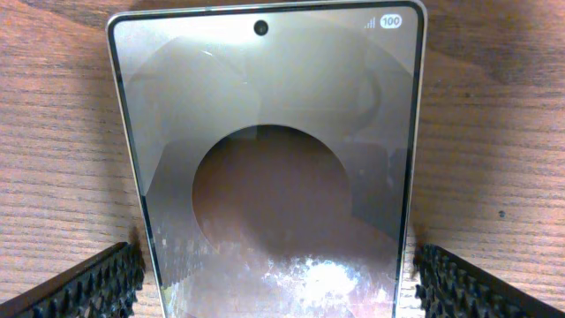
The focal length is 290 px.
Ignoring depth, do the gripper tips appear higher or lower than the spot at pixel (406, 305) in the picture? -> higher
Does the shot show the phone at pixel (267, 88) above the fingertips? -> yes
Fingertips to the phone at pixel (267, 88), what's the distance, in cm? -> 5.6 centimetres
